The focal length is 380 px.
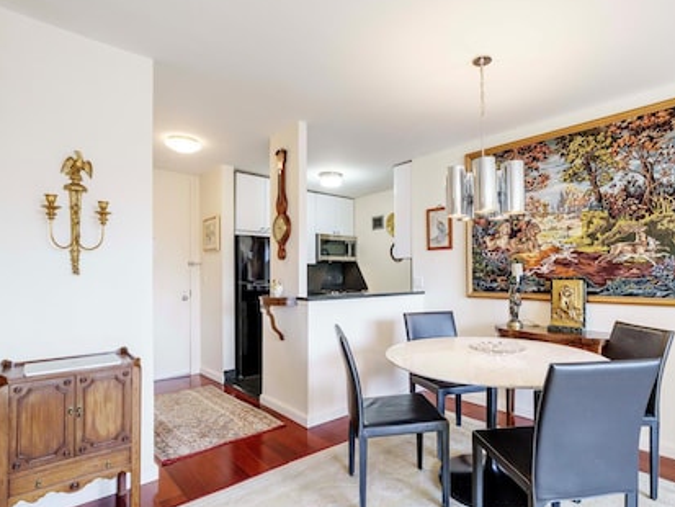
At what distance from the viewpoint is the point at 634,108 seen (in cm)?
260

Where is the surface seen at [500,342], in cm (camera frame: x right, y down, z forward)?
(106, 58, 237)

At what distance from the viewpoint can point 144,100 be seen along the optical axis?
233 centimetres

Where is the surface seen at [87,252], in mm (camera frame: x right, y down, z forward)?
(-1338, 6, 2150)

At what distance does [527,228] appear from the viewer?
3150 mm

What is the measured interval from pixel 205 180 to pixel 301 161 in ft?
6.92

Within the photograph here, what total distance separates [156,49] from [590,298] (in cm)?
332

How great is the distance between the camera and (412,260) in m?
4.14

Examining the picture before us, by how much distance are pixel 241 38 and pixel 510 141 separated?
7.80 ft

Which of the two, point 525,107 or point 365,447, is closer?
point 365,447

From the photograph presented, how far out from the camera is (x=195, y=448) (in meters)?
2.63

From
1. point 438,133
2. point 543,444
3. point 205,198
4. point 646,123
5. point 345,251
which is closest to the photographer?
point 543,444

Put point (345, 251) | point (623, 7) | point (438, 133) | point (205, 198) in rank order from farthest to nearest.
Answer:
1. point (345, 251)
2. point (205, 198)
3. point (438, 133)
4. point (623, 7)

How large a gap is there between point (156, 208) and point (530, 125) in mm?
3996

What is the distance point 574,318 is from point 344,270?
347cm

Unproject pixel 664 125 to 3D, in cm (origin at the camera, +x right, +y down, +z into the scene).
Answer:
(219, -85, 246)

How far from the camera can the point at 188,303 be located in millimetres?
4724

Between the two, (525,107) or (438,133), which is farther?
(438,133)

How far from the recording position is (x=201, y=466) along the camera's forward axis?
239 cm

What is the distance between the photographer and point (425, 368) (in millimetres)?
1794

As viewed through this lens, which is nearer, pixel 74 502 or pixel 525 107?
pixel 74 502

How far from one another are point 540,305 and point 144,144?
3075 mm

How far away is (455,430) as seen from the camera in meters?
2.79
